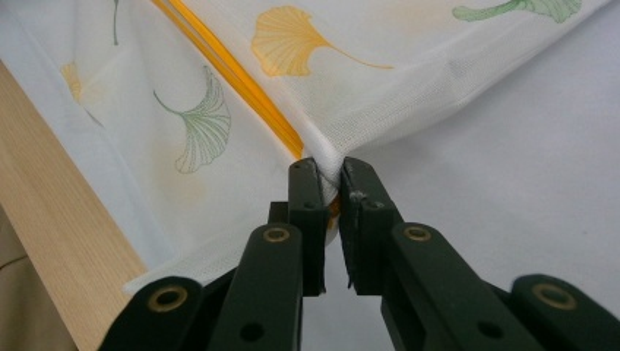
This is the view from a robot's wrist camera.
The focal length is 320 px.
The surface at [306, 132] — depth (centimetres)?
12.2 cm.
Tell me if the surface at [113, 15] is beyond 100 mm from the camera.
Yes.
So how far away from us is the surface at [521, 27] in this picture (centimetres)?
16.6 cm.
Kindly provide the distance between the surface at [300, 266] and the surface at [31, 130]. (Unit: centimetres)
28.6 cm.
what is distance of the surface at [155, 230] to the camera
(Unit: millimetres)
185 mm.
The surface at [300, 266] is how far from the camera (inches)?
2.5 in.
